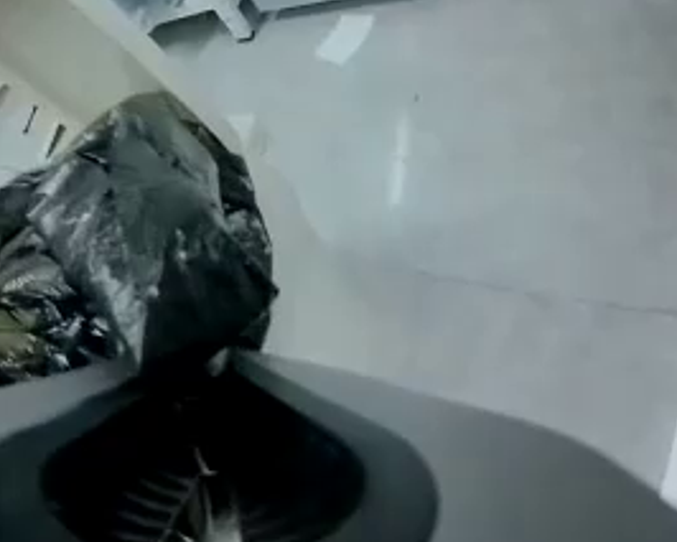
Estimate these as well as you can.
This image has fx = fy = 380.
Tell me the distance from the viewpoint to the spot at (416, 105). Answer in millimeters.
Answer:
731 mm
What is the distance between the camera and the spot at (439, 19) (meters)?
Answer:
0.769 m
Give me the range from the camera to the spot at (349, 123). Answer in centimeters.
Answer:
76.9 cm
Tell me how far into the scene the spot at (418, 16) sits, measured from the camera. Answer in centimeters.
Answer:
78.8 cm
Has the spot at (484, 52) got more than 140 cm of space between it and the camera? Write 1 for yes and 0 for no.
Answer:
0
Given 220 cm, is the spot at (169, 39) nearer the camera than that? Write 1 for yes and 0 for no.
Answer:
1
